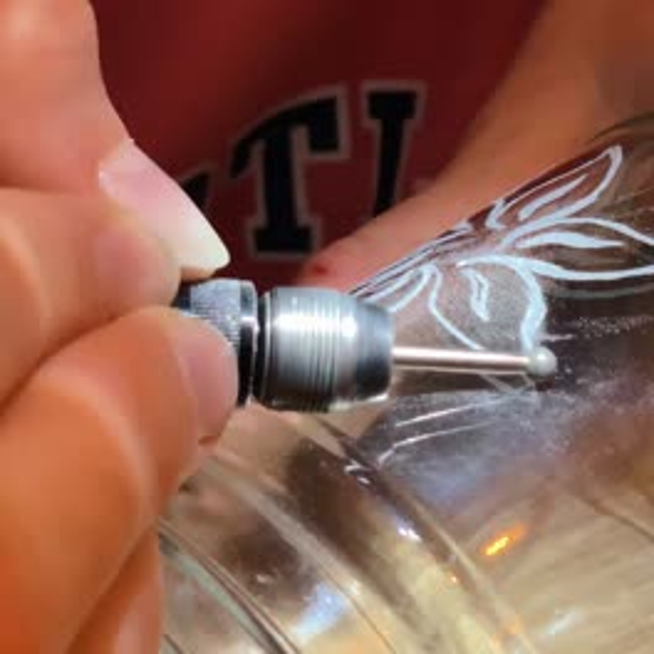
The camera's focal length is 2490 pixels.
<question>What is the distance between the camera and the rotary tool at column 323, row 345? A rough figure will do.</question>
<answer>0.34 m.</answer>
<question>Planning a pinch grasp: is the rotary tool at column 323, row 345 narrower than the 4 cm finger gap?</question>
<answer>Yep.</answer>
